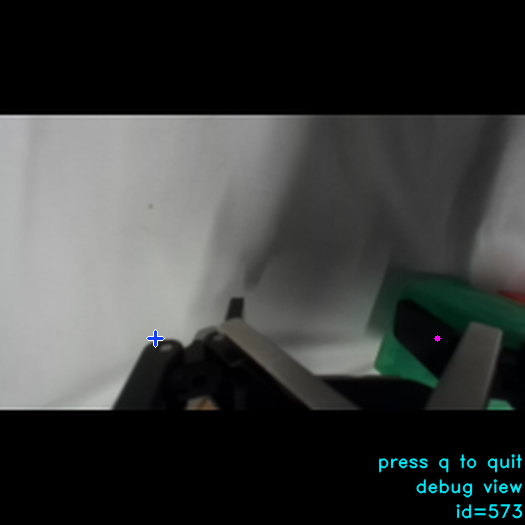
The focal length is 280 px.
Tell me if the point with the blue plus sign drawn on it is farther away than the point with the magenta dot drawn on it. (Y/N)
Y
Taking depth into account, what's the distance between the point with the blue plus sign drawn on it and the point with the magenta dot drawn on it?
about 164 mm
